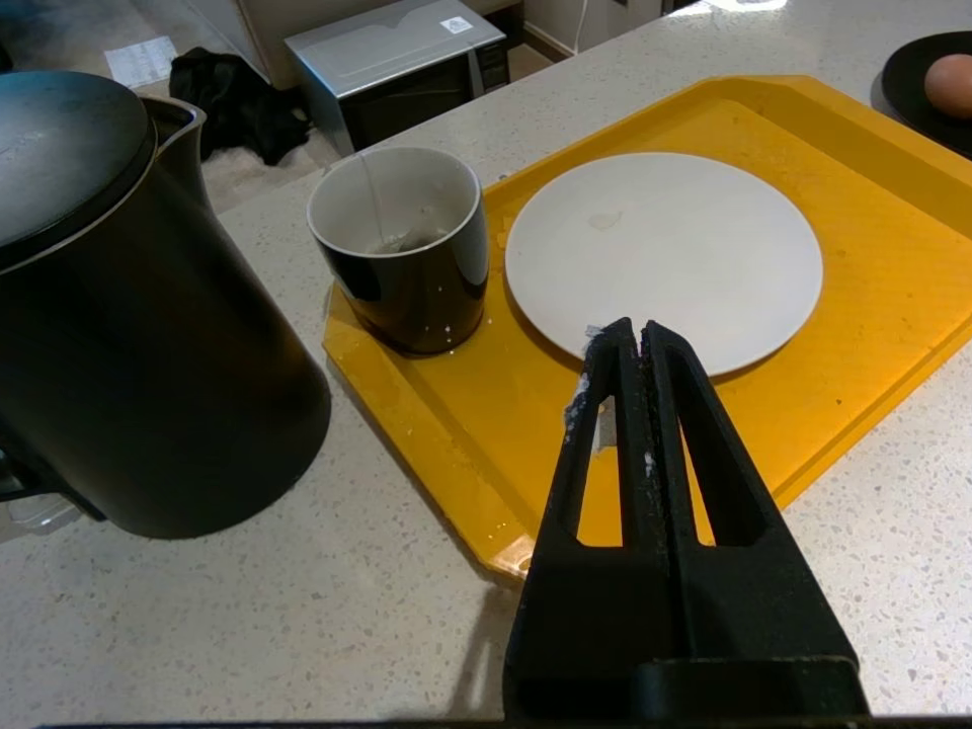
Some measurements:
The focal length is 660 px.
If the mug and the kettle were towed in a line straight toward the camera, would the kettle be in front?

yes

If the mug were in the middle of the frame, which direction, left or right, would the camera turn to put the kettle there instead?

left

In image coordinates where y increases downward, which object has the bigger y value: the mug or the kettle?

the kettle

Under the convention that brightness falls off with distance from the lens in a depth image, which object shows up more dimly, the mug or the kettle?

the mug

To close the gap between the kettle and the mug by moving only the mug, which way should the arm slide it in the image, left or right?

left

